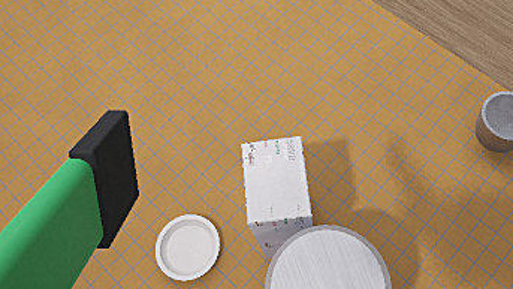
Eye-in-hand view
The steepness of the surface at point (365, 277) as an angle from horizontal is 0°.
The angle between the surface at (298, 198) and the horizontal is 0°.
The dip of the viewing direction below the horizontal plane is 67°.
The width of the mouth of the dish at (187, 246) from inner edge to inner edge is 0.04 meters.
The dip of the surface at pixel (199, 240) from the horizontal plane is 0°.
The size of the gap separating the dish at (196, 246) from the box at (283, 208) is 0.04 meters.
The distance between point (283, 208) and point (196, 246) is 0.14 meters.
